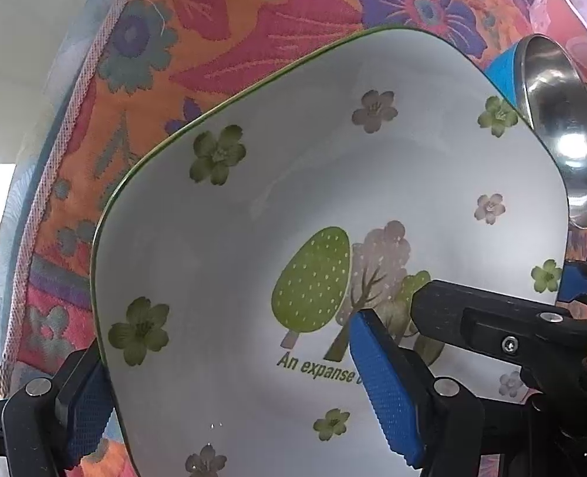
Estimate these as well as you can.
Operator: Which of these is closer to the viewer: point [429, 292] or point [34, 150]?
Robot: point [429, 292]
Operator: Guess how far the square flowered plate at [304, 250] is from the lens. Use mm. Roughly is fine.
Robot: approx. 124 mm
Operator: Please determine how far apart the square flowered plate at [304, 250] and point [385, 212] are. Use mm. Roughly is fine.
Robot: approx. 35 mm
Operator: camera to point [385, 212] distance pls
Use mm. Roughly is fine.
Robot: approx. 133 mm
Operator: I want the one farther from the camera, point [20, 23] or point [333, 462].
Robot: point [20, 23]
